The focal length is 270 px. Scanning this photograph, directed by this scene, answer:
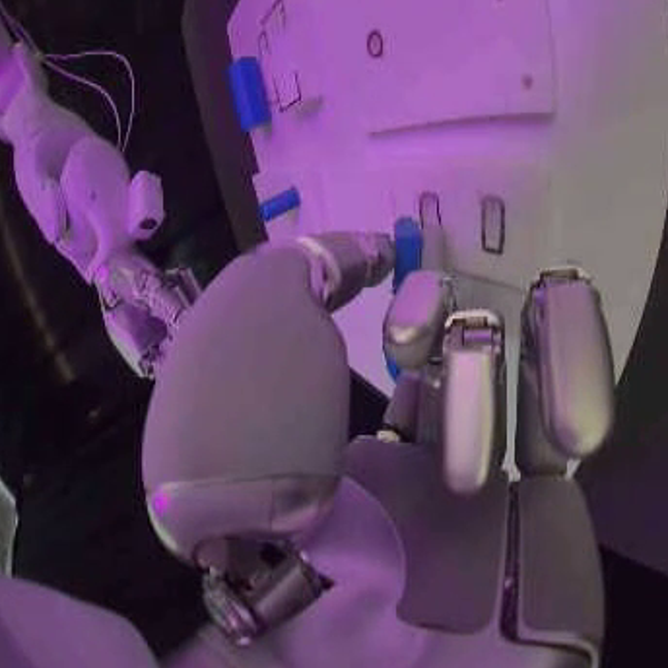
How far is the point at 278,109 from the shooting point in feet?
0.614

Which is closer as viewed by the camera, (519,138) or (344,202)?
(519,138)

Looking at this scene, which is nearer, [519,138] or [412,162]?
[519,138]

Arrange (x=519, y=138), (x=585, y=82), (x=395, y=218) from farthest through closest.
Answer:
(x=395, y=218) > (x=519, y=138) > (x=585, y=82)

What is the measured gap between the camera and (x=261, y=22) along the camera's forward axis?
156 millimetres

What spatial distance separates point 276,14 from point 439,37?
144 mm

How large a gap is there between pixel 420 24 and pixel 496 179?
0.218ft

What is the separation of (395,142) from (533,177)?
73 millimetres

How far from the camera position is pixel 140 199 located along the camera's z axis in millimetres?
209

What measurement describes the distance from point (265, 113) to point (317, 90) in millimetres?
81

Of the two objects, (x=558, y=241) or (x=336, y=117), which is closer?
(x=558, y=241)

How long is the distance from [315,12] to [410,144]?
0.318 feet

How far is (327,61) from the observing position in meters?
0.129

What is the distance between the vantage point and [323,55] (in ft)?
0.420

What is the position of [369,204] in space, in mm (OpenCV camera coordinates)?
(22, -66, 161)

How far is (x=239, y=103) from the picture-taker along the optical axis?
0.199 meters

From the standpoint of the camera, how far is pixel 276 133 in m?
0.209

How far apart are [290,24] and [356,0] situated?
2.75 inches

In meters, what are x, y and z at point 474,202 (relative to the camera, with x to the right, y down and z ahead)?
(0.065, -0.048, 0.105)

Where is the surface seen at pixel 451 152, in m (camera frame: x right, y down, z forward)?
(0.053, -0.066, 0.102)

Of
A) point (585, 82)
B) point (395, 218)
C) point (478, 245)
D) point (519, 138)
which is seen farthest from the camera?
point (395, 218)

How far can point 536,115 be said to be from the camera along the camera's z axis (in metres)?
0.066

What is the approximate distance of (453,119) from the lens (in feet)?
0.302
